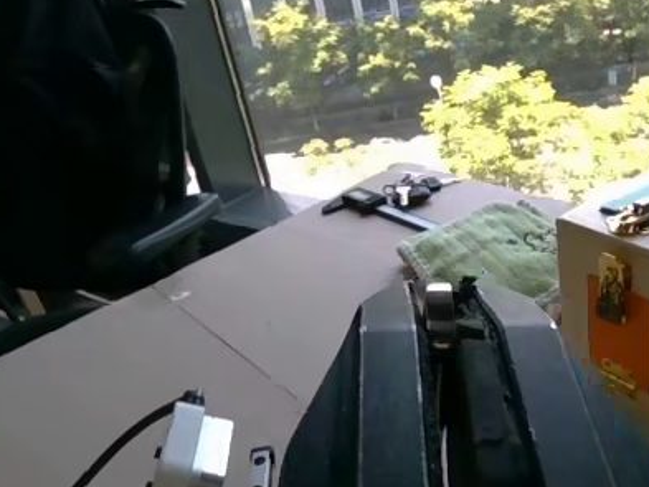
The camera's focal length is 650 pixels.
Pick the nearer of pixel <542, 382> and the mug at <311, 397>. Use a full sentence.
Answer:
This photo doesn't show any mug.
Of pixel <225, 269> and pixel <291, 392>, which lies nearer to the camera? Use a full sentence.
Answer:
Between pixel <225, 269> and pixel <291, 392>, the lens is nearest to pixel <291, 392>.
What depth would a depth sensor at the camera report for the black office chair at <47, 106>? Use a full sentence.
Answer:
The camera sees the black office chair at <47, 106> at a depth of 39.6 in.
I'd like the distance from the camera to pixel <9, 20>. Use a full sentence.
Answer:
Along the camera's viewing axis, pixel <9, 20> is 39.0 in out.
